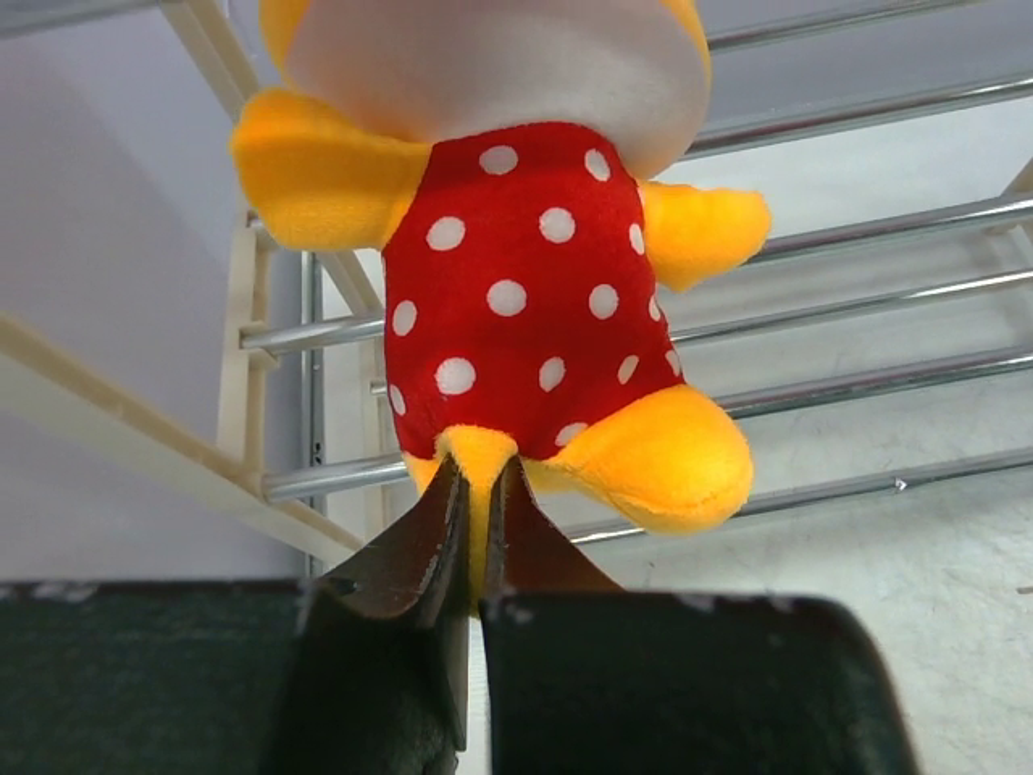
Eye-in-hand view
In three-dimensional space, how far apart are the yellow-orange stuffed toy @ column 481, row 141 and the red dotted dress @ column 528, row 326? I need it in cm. 4.3
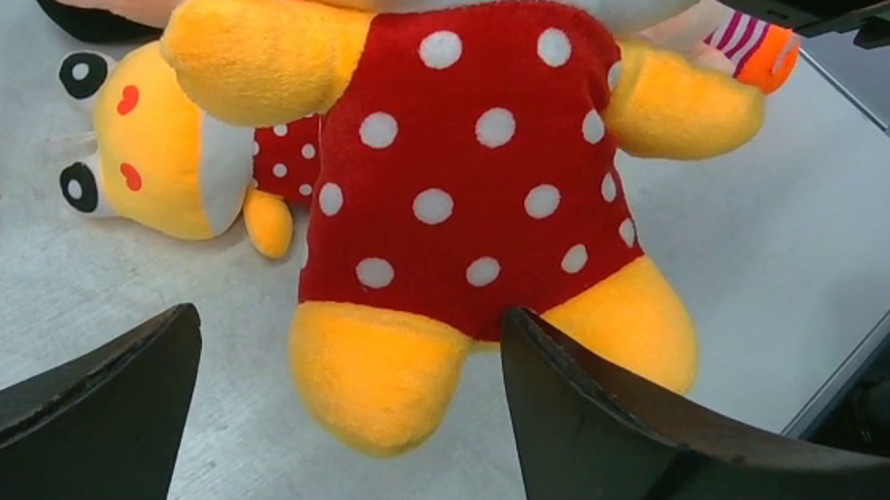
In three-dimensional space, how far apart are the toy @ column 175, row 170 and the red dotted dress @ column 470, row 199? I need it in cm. 22.9
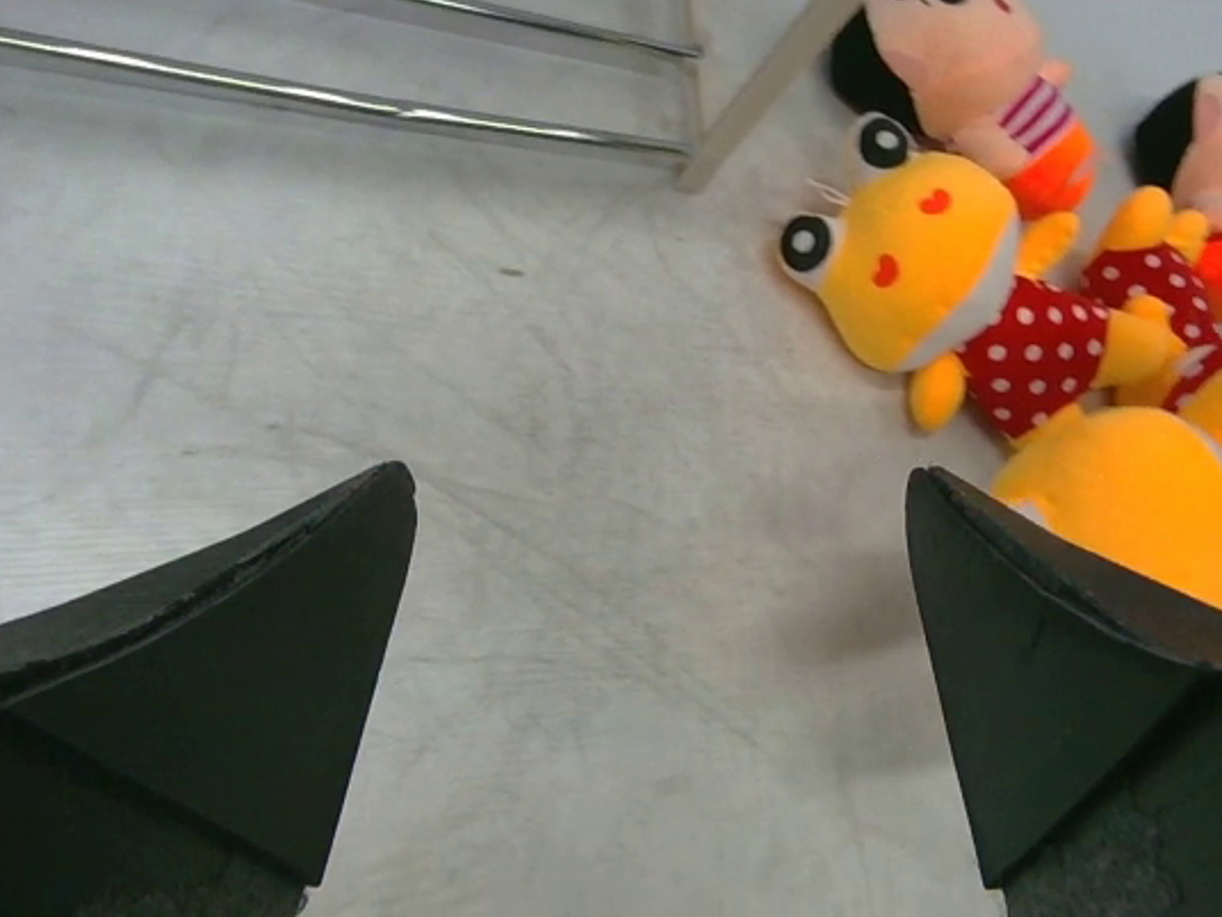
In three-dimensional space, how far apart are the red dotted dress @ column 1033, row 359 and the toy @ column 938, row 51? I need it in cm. 17.1
